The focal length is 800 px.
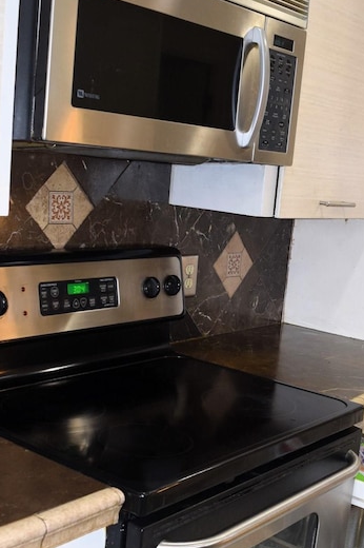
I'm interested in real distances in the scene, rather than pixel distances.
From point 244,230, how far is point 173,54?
3.22 ft

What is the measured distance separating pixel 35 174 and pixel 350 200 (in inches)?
39.3

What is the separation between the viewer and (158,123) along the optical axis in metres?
1.53

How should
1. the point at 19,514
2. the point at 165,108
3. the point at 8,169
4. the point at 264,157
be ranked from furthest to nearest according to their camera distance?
the point at 264,157 > the point at 165,108 > the point at 8,169 > the point at 19,514

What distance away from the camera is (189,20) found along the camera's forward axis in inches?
60.9

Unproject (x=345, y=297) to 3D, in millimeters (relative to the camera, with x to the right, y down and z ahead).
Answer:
(528, 77, 2588)

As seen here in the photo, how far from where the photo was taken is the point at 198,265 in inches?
89.6

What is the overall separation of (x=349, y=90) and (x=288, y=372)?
80 centimetres

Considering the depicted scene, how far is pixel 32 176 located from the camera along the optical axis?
174 cm

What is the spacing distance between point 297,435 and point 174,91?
71 centimetres

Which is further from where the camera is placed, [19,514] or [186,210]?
[186,210]

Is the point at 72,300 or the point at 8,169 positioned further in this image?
the point at 72,300

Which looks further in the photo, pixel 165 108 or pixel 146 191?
pixel 146 191

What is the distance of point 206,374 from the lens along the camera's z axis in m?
1.92

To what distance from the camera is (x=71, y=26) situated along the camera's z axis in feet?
4.37

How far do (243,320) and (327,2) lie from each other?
954mm

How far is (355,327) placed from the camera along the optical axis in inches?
101

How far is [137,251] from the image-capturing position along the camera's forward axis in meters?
1.95

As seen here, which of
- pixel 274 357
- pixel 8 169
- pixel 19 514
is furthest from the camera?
pixel 274 357

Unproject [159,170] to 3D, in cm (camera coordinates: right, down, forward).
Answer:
(-6, -27, 210)

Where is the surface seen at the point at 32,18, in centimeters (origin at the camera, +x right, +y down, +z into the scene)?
(-24, -41, 133)

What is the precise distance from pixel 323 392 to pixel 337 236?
32.3 inches

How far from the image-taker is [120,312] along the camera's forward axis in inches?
74.5
